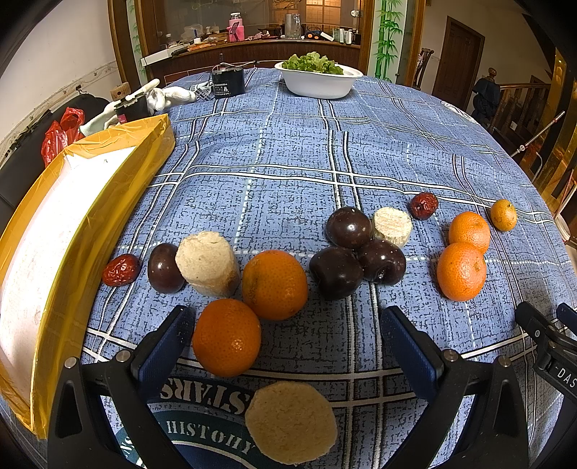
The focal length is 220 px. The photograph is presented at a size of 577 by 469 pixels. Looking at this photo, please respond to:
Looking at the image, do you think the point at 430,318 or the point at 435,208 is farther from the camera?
the point at 435,208

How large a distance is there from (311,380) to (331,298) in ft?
0.14

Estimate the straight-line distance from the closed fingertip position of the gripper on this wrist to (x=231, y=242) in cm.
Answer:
5.0

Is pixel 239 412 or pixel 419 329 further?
pixel 419 329

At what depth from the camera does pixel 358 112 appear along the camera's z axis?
274 mm

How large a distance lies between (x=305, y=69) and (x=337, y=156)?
0.22 meters

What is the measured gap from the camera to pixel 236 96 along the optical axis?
308 mm

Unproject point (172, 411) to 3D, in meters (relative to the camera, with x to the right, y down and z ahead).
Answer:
(-0.058, 0.085, 0.077)

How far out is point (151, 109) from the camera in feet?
0.90

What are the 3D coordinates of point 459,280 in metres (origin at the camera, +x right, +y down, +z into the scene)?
(0.097, 0.021, 0.096)

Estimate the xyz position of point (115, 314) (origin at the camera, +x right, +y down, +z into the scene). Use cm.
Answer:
(-10.8, 4.6, 10.4)

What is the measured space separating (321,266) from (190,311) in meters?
0.07

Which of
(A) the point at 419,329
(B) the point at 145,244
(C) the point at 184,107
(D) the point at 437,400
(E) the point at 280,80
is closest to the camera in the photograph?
(D) the point at 437,400

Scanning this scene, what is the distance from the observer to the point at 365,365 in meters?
0.10

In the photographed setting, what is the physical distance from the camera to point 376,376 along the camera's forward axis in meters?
0.09

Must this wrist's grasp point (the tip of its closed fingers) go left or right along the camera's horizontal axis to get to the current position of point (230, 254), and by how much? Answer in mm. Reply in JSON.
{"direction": "left", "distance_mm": 27}

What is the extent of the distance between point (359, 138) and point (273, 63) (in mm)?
964

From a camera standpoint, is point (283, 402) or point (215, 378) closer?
point (283, 402)

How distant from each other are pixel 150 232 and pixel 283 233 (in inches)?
3.92

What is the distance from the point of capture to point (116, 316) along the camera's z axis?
4.05 inches

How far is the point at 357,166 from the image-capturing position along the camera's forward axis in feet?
0.62

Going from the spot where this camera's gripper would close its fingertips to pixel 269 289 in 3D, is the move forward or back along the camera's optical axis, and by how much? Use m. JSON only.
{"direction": "back", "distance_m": 0.039}

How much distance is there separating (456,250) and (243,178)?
163mm

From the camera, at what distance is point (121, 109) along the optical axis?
224mm

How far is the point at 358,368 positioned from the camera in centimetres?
9.4

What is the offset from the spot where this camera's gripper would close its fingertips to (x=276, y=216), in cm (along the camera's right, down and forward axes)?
(-0.7, -5.3, 2.2)

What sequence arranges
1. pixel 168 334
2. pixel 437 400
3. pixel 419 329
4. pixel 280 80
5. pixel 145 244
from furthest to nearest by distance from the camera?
1. pixel 280 80
2. pixel 145 244
3. pixel 419 329
4. pixel 168 334
5. pixel 437 400
